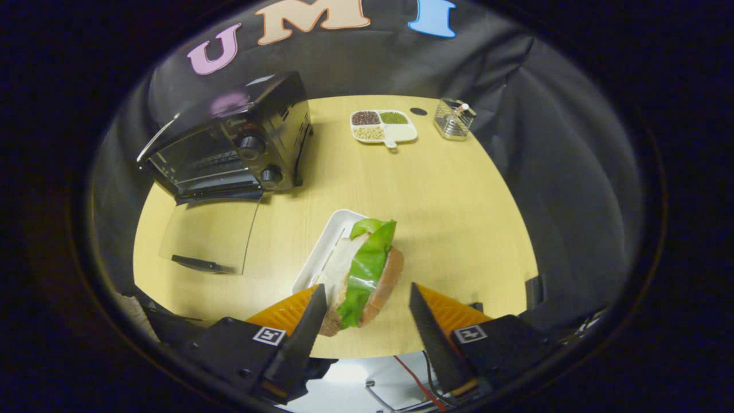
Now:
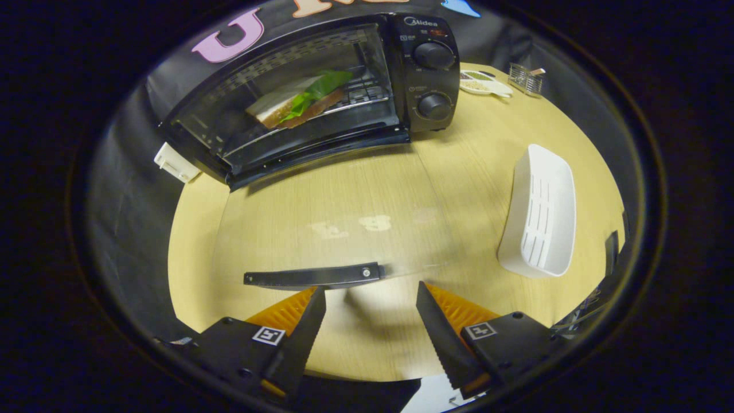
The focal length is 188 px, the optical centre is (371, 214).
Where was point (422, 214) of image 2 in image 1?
[253, 244]
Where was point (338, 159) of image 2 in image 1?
[232, 198]
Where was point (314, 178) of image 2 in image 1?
[218, 208]
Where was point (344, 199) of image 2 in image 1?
[225, 226]
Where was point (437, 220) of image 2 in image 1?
[259, 250]
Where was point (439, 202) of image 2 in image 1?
[264, 239]
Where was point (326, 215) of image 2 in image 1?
[216, 233]
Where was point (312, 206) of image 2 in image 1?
[212, 226]
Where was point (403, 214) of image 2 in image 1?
[245, 242]
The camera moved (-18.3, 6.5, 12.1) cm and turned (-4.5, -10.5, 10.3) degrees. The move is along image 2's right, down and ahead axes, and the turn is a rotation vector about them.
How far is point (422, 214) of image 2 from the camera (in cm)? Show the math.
In image 1: (253, 244)
Lens distortion: too large to triangulate
Estimated depth ~ 18.0 cm
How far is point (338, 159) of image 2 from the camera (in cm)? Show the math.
In image 1: (232, 198)
Lens distortion: too large to triangulate
Estimated depth ~ 23.0 cm
